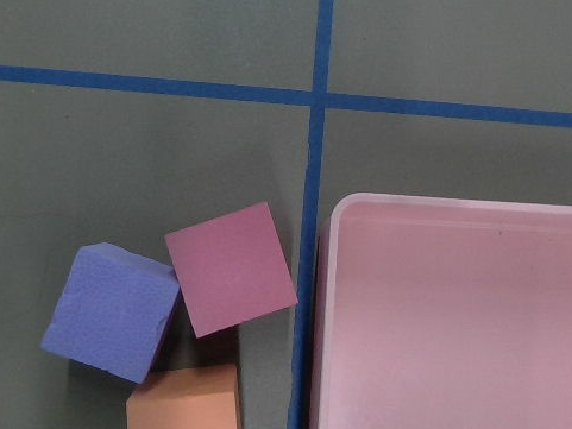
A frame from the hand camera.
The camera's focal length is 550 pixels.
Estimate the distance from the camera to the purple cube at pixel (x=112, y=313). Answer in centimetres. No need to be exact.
29 centimetres.
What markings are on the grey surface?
Blue lines cross it, one running across and one running up and down.
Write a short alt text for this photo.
Three colourful blocks sit beside a pink container on a grey surface.
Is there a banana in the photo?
No, there isn't.
